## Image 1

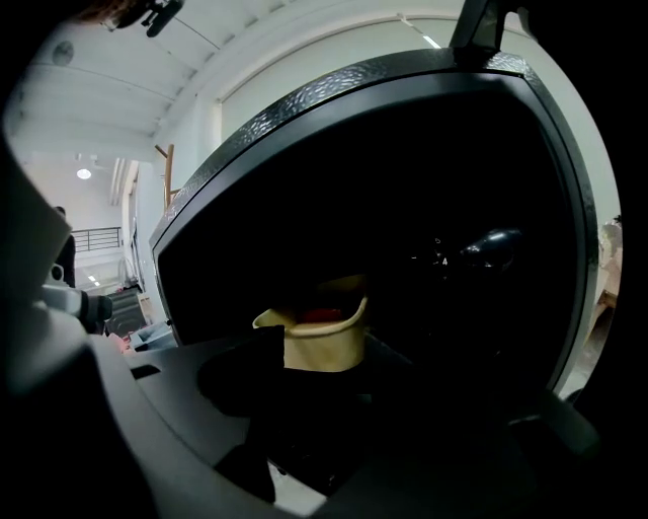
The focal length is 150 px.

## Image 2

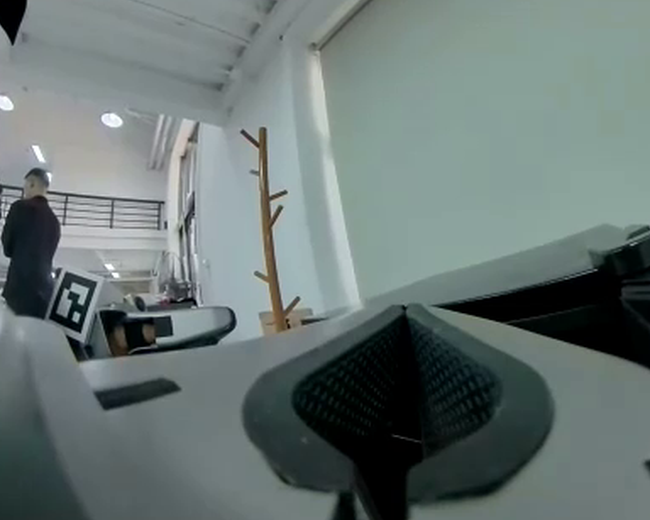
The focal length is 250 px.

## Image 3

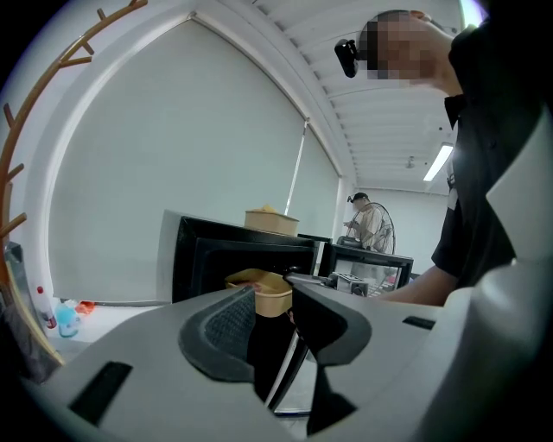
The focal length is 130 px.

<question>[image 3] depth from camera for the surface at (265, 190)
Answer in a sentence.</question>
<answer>The camera sees the surface at (265, 190) at a depth of 1148 millimetres.</answer>
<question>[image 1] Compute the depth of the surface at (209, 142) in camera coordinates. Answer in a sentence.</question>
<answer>The surface at (209, 142) lies at roughly 830 millimetres from the camera.</answer>
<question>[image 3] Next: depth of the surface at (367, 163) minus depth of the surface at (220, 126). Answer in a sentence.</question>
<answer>With the surface at (220, 126) set to zero depth, the surface at (367, 163) sits at 1677 millimetres.</answer>
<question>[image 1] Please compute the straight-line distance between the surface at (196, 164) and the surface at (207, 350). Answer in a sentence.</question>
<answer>Between the surface at (196, 164) and the surface at (207, 350), the distance is 1257 millimetres.</answer>
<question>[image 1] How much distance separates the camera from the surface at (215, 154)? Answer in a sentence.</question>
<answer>The surface at (215, 154) is at a depth of 71 millimetres.</answer>
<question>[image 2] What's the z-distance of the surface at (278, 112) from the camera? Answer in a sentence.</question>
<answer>Judging by eye, the surface at (278, 112) is 1373 millimetres from the camera.</answer>
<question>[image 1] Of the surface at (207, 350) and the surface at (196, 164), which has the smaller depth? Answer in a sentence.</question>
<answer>Of the surface at (207, 350) and the surface at (196, 164), the shallower in depth is the surface at (207, 350).</answer>
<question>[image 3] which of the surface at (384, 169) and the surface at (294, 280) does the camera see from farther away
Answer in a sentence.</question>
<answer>Of the surface at (384, 169) and the surface at (294, 280), the one farther from the camera is the surface at (384, 169).</answer>
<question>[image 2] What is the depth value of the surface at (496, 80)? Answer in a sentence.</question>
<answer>Measured from the camera, the surface at (496, 80) is 581 millimetres away.</answer>
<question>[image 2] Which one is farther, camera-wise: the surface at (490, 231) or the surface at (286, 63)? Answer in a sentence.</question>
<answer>Given the surface at (490, 231) and the surface at (286, 63), the farther one from the lens is the surface at (286, 63).</answer>
